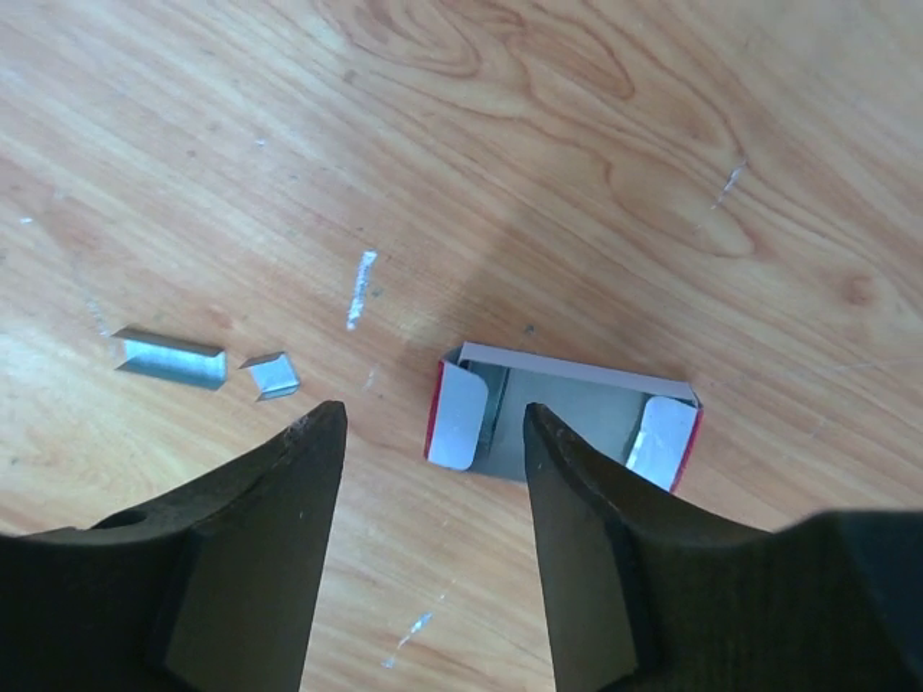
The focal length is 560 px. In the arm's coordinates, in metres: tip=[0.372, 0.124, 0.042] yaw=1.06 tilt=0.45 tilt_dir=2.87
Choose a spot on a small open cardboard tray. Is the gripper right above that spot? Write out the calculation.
Small open cardboard tray: at (593, 410)
Where the gripper would land: (439, 391)
Gap right in the picture ≈ 0.045 m
Gap up in the picture ≈ -0.008 m
Picture right, in the arm's axes = (cos(yaw), sin(yaw)) = (cos(1.06), sin(1.06)) = (0.489, 0.872)
Picture up, in the arm's axes = (-sin(yaw), cos(yaw)) = (-0.872, 0.489)
Move = gap right × picture right + gap up × picture up = 0.045 × (0.489, 0.872) + (-0.008) × (-0.872, 0.489) = (0.029, 0.035) m
New position = tip + move = (0.372, 0.124) + (0.029, 0.035) = (0.401, 0.159) m
Length of the move = √(0.029² + 0.035²) = 0.045 m
Lined up (within 0.02 m)? 0.045 ≥ 0.02, so no
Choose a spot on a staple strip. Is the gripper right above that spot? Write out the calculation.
Staple strip: at (173, 358)
Where the gripper would land: (439, 391)
Gap right in the picture ≈ -0.090 m
Gap up in the picture ≈ -0.001 m
Picture right, in the arm's axes = (cos(yaw), sin(yaw)) = (cos(1.06), sin(1.06)) = (0.489, 0.872)
Picture up, in the arm's axes = (-sin(yaw), cos(yaw)) = (-0.872, 0.489)
Move = gap right × picture right + gap up × picture up = -0.090 × (0.489, 0.872) + (-0.001) × (-0.872, 0.489) = (-0.043, -0.079) m
New position = tip + move = (0.372, 0.124) + (-0.043, -0.079) = (0.329, 0.045) m
Length of the move = √((-0.043)² + (-0.079)²) = 0.090 m
Lined up (within 0.02 m)? 0.090 ≥ 0.02, so no
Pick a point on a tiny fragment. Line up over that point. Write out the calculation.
Tiny fragment: at (271, 375)
Where the gripper would land: (439, 391)
Gap right in the picture ≈ -0.057 m
Gap up in the picture ≈ -0.005 m (measured in the arm's xy plane; from this camera angle, the point appears above the landing spot)
Picture right, in the arm's axes = (cos(yaw), sin(yaw)) = (cos(1.06), sin(1.06)) = (0.489, 0.872)
Picture up, in the arm's axes = (-sin(yaw), cos(yaw)) = (-0.872, 0.489)
Move = gap right × picture right + gap up × picture up = -0.057 × (0.489, 0.872) + (-0.005) × (-0.872, 0.489) = (-0.024, -0.052) m
New position = tip + move = (0.372, 0.124) + (-0.024, -0.052) = (0.348, 0.072) m
Length of the move = √((-0.024)² + (-0.052)²) = 0.057 m
Lined up to begin with (within 0.02 m)? 0.057 ≥ 0.02, so no
